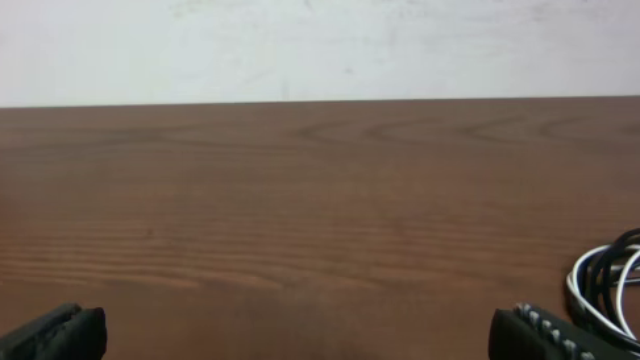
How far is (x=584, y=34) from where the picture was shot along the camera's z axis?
57.2 centimetres

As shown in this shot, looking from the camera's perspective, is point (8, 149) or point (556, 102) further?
point (556, 102)

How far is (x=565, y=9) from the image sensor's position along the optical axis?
555 millimetres

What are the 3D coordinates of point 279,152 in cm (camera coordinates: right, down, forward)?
(-4.7, -3.2, 49.3)

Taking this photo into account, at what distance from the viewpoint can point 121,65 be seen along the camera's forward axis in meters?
0.588

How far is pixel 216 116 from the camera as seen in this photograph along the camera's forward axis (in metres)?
0.577

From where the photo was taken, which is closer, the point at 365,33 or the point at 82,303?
the point at 82,303

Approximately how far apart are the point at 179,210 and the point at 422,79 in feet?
1.250

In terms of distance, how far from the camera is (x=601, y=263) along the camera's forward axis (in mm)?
310

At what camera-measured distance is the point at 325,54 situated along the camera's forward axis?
1.911 feet

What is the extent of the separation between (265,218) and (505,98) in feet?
1.361

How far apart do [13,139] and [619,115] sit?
2.569ft

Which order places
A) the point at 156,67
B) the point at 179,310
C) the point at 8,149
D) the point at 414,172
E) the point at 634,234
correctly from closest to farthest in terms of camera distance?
the point at 179,310 → the point at 634,234 → the point at 414,172 → the point at 8,149 → the point at 156,67

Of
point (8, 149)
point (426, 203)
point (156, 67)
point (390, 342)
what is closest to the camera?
point (390, 342)

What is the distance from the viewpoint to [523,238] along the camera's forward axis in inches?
14.40

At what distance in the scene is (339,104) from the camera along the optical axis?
605 millimetres

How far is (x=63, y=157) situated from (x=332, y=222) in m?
0.339

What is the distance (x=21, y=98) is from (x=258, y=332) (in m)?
0.565

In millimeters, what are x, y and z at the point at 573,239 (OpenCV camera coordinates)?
(211, 49, 364)

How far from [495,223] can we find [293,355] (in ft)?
0.707

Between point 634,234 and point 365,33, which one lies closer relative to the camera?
point 634,234

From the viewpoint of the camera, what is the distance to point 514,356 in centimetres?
8.6

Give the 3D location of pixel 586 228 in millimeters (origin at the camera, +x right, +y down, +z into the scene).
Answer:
(228, 42, 375)
